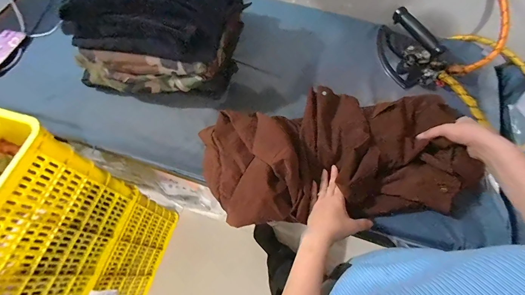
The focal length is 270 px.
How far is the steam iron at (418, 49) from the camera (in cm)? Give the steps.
Edges: (380, 26), (436, 79)
Actual span across the line of sight: about 19.8 cm
Span in the image = sqrt((436 - 380)^2 + (79 - 26)^2) = 77 px
Distance from the camera = focal length * actual span / span in the image = 270 * 19.8 / 77 = 69.4 cm
